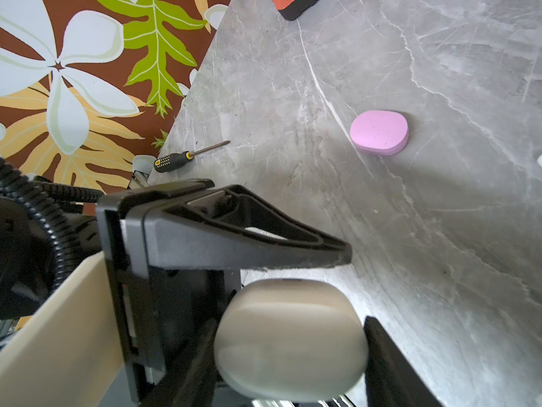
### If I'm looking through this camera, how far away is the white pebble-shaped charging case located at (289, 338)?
3.1 inches.

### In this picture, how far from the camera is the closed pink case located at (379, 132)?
9.2 inches.

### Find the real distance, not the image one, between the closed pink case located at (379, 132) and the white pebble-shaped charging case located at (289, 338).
8.6 inches.

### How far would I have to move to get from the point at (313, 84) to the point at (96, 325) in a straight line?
13.4 inches.

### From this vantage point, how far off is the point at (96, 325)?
3.5 inches.

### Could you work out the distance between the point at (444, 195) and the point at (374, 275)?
3.9 inches.

